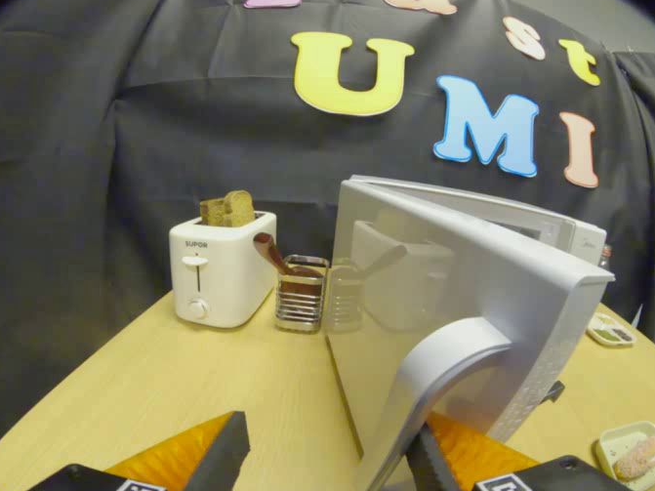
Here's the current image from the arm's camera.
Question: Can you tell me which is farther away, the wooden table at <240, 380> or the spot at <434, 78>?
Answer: the spot at <434, 78>

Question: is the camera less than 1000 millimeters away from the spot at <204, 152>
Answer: yes

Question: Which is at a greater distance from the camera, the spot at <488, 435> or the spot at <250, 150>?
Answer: Probably the spot at <250, 150>.

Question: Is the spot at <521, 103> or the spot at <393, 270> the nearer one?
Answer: The spot at <393, 270> is nearer the lens.

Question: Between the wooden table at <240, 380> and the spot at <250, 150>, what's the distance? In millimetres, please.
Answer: I'd say 650 millimeters.

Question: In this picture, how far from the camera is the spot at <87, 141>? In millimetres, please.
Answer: Around 584 millimeters.

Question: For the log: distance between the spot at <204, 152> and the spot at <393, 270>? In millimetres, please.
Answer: It's about 739 millimeters.

